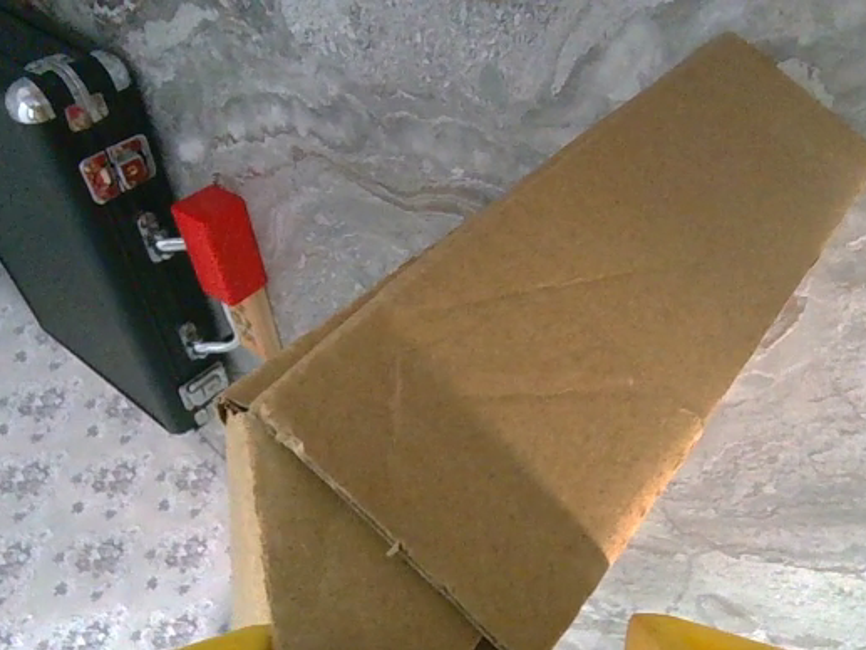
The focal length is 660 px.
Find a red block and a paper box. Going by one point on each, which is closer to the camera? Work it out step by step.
Red block: pixel (211, 218), depth ≈ 35.6 cm
Paper box: pixel (449, 459), depth ≈ 8.9 cm
Depths: 8.9 < 35.6
Answer: paper box
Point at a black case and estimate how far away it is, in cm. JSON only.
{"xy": [67, 193], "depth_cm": 35.5}
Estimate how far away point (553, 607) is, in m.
0.087
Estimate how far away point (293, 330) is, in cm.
42.9
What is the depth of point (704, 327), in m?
0.114
